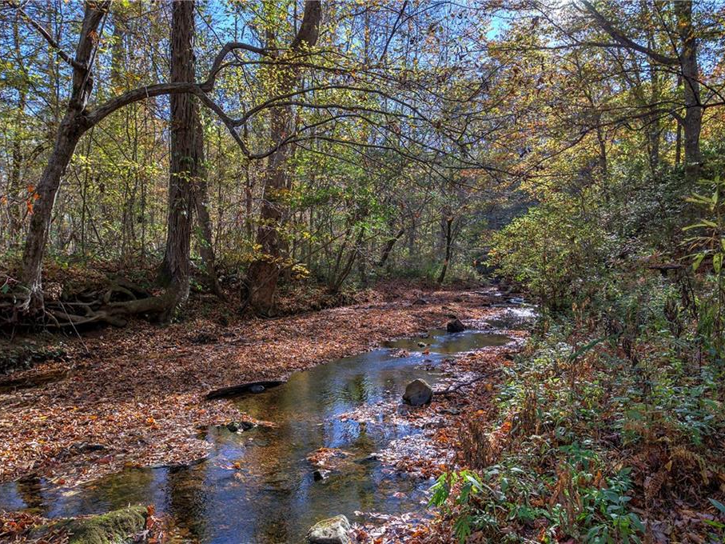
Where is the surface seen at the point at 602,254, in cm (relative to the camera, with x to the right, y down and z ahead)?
(515, -39, 907)

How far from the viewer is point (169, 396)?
7354mm

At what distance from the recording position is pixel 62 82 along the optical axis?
1036 cm

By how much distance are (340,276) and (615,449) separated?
45.9ft

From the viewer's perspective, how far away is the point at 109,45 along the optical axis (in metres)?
9.48

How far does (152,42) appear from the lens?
11.4 meters

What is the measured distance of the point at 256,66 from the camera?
8.07 meters

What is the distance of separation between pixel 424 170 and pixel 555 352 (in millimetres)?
3640

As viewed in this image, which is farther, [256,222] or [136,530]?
[256,222]

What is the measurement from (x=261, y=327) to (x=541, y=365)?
8.11 m

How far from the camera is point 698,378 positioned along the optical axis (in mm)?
4402

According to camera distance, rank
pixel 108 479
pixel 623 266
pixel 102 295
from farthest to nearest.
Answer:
pixel 102 295 > pixel 623 266 > pixel 108 479

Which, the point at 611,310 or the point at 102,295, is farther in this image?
the point at 102,295

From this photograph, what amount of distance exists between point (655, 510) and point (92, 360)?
954cm

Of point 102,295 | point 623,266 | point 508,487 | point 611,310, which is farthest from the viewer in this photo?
point 102,295

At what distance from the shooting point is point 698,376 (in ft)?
14.4

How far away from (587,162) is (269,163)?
1158cm

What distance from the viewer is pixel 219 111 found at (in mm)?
6227

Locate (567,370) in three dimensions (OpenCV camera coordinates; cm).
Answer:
(289, 138, 596)

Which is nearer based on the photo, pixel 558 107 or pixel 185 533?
pixel 185 533

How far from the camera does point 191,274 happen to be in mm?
13260

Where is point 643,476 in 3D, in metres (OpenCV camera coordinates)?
(2.28, 1.66, 3.43)

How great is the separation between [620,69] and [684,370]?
356 inches
